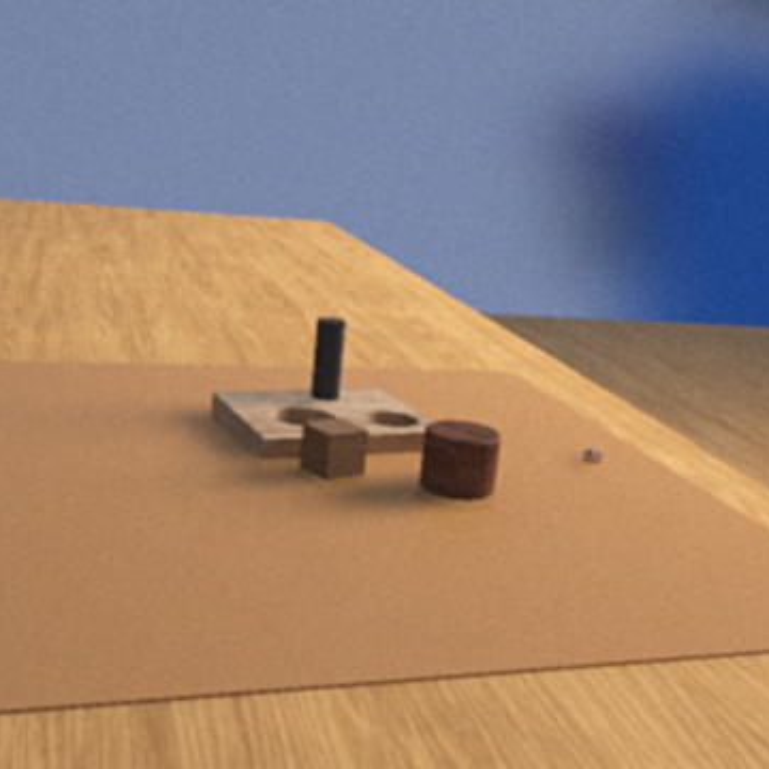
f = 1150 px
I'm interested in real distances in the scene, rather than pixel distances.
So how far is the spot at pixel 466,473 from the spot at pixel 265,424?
about 0.122m
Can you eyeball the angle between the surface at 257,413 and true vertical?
about 89°
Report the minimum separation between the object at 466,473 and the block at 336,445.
about 0.029m
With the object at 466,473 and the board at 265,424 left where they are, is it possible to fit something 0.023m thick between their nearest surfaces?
yes
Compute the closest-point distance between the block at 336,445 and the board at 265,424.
about 0.008m
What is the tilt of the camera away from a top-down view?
about 76°
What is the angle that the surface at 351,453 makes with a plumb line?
about 0°
